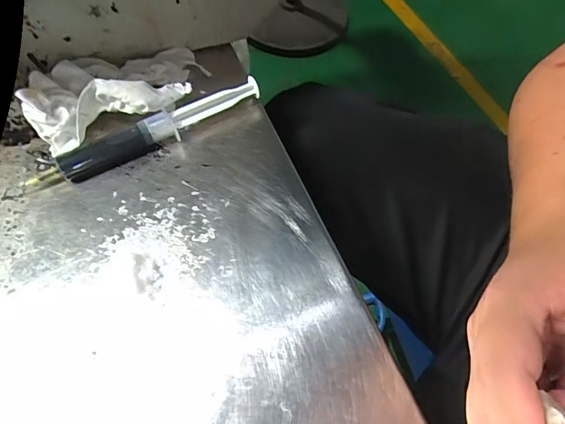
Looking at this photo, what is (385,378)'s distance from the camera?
218 mm

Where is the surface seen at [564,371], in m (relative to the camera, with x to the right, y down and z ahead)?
(0.135, 0.076, 0.191)

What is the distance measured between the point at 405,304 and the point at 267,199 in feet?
0.614

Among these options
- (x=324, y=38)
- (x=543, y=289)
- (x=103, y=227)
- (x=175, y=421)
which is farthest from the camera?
(x=324, y=38)

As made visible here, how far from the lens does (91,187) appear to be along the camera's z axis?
0.260m

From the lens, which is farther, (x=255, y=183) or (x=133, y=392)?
(x=255, y=183)

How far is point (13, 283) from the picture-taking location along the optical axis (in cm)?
23.0

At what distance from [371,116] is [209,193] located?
172 mm

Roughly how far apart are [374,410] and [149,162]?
0.672ft

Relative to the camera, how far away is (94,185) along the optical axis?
10.29 inches

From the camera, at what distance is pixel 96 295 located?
9.01 inches

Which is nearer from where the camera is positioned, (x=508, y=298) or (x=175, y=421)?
(x=508, y=298)

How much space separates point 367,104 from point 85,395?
1.014 feet

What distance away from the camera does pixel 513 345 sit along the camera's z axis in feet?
0.489

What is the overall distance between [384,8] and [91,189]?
3.914 ft

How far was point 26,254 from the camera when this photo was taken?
23.8 cm

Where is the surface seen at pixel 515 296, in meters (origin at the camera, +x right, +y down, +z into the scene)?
(0.097, 0.035, 0.166)

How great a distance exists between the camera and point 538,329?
154 mm

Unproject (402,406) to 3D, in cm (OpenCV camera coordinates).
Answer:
(6.4, 10.4, 21.3)

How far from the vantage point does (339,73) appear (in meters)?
1.224

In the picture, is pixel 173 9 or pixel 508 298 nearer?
pixel 508 298

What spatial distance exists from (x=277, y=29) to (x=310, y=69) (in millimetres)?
156

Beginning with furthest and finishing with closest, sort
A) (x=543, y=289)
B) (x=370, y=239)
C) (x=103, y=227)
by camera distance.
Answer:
(x=370, y=239) → (x=103, y=227) → (x=543, y=289)
